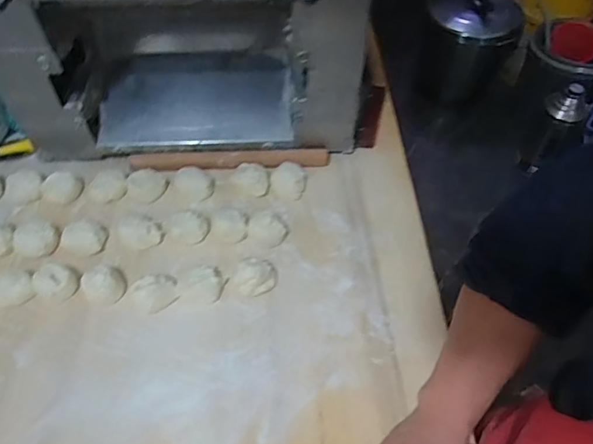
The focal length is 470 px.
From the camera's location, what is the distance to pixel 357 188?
2.330 ft

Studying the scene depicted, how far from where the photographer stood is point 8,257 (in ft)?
2.009

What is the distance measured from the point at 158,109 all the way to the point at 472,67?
150.1 centimetres

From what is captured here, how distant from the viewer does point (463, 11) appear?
5.846ft

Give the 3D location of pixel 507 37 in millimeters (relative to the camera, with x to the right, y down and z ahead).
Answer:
(813, -712, 1796)

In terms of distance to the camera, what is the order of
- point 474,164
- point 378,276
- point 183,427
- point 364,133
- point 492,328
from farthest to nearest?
point 474,164 → point 364,133 → point 378,276 → point 183,427 → point 492,328

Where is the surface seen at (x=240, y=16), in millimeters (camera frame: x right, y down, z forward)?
(-84, -307, 697)

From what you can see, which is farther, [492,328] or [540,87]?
[540,87]

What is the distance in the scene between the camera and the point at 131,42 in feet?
2.420

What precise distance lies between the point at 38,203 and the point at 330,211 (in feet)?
1.406

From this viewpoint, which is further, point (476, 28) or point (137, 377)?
point (476, 28)

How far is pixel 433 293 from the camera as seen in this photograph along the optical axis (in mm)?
607

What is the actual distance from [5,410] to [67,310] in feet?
0.404

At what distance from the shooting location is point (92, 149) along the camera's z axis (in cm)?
72.2

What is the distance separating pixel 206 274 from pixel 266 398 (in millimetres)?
167

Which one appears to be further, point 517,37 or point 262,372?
point 517,37

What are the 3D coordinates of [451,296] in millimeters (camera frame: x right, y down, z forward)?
(519, 250, 1559)

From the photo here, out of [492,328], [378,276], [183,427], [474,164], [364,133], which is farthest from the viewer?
[474,164]

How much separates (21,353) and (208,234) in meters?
0.264

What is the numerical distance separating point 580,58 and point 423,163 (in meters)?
0.666

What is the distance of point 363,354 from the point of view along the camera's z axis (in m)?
0.560

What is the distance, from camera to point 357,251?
64.6 cm

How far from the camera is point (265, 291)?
1.977ft
